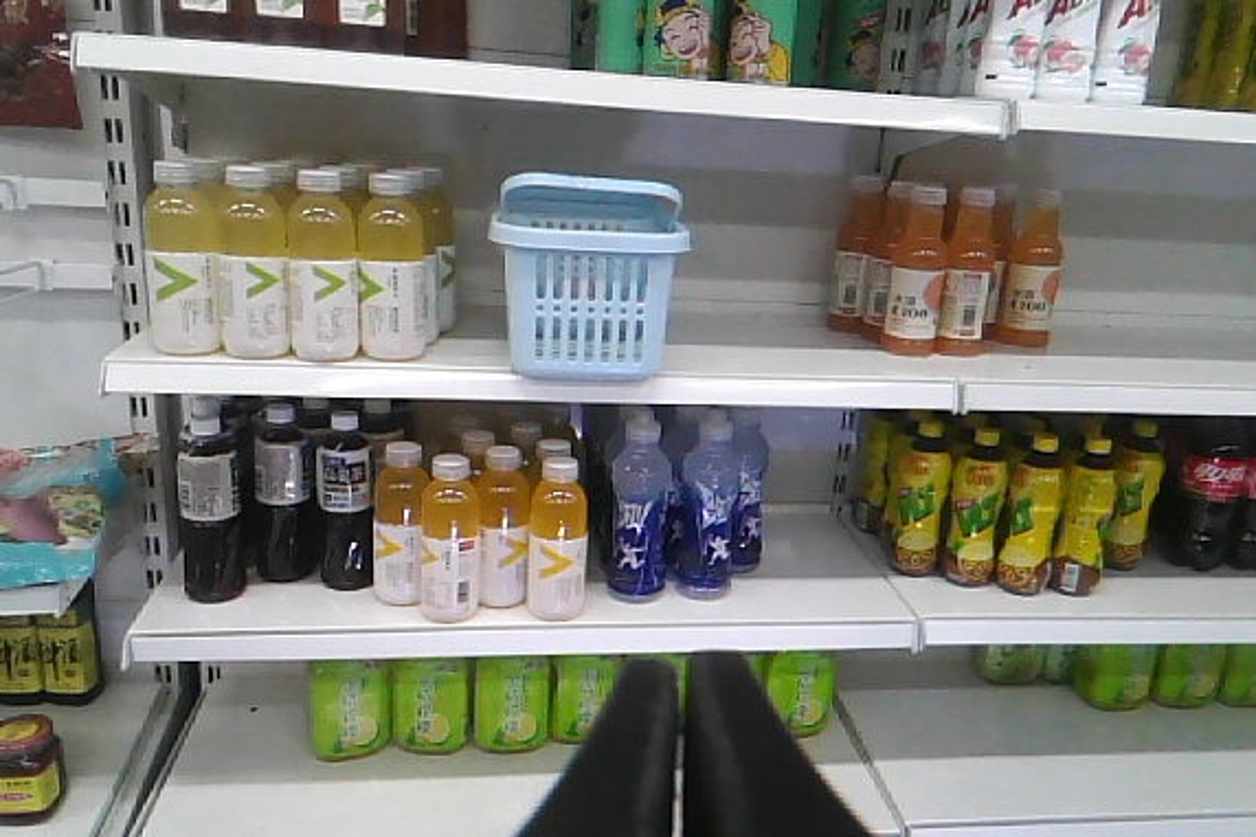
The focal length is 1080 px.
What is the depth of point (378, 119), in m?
1.362
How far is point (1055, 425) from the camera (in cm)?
138.7
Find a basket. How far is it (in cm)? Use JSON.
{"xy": [582, 282], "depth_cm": 106.5}
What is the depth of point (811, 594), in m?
1.355
